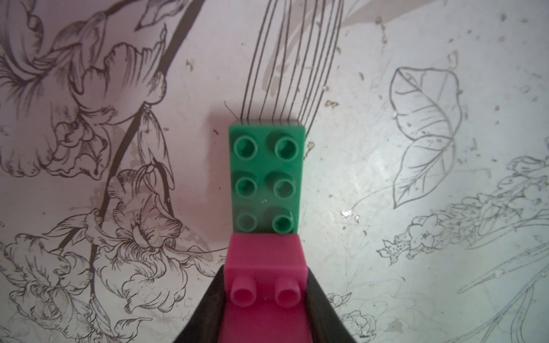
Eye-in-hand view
* **the spot at (312, 253) ↔ the spot at (114, 177) distance (millimetres):** 124
* **farther one between the spot at (314, 80) and the spot at (50, 159):** spot at (50, 159)
* **less depth (the spot at (445, 320) vs the spot at (294, 201)):** spot at (294, 201)
* **depth to the spot at (312, 253) (millimetres):** 119
* **the spot at (114, 177) range from camera (millimetres):** 110
* **straight-line distance the spot at (314, 80) to the spot at (294, 201) (millimetres):** 53
* **depth of the spot at (120, 101) (millimetres):** 96
